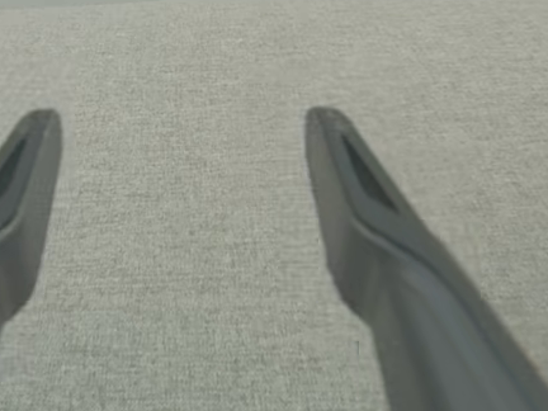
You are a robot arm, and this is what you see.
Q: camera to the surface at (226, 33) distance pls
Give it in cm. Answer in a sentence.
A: The z-distance from the camera to the surface at (226, 33) is 36.2cm.
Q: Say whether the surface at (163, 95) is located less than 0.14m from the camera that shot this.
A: No.
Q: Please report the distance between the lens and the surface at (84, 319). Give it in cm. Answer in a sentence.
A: The surface at (84, 319) is at a depth of 21.9cm.
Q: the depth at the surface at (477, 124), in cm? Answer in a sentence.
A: The z-distance from the camera to the surface at (477, 124) is 29.6cm.
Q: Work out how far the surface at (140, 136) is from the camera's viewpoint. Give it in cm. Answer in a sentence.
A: The surface at (140, 136) appears at a camera distance of 28.5cm.
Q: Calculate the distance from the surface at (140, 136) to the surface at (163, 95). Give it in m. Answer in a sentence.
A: The real-world distance between the surface at (140, 136) and the surface at (163, 95) is approximately 0.034m.
